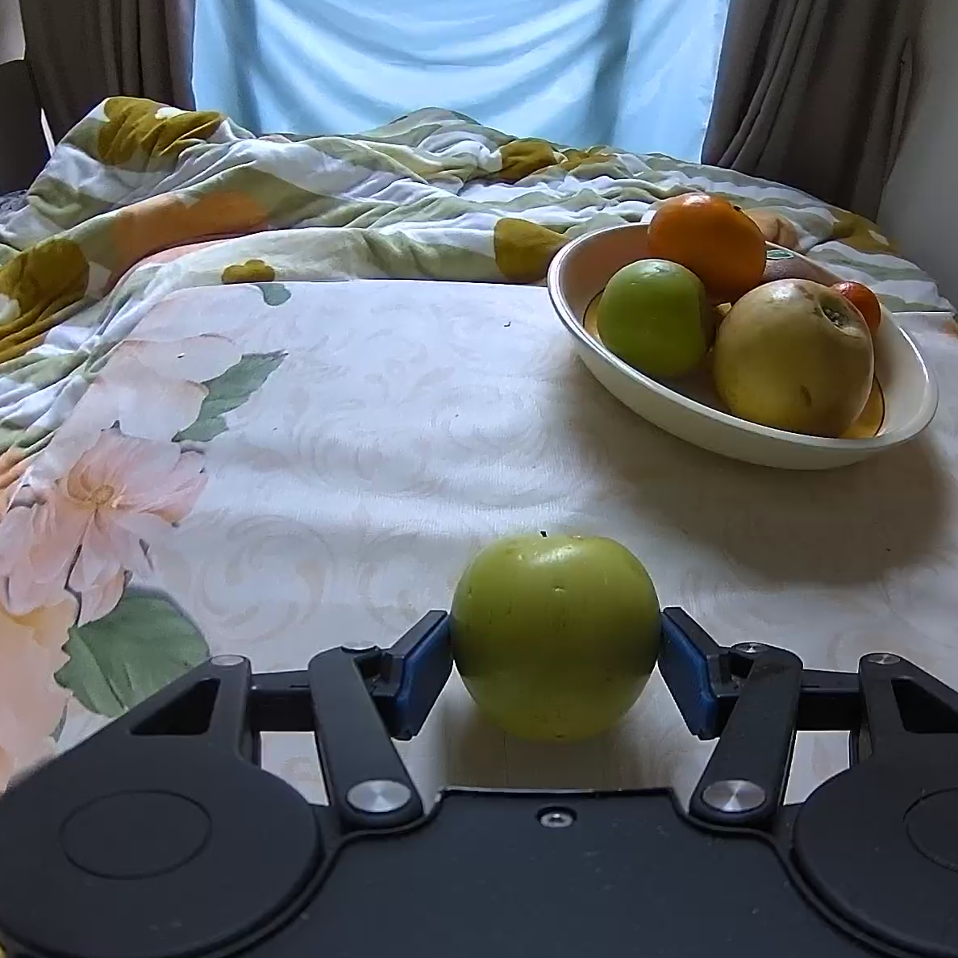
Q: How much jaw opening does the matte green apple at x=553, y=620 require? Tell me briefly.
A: Somewhere near 4.6 centimetres.
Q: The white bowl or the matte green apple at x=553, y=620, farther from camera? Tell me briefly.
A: The white bowl lies farther out.
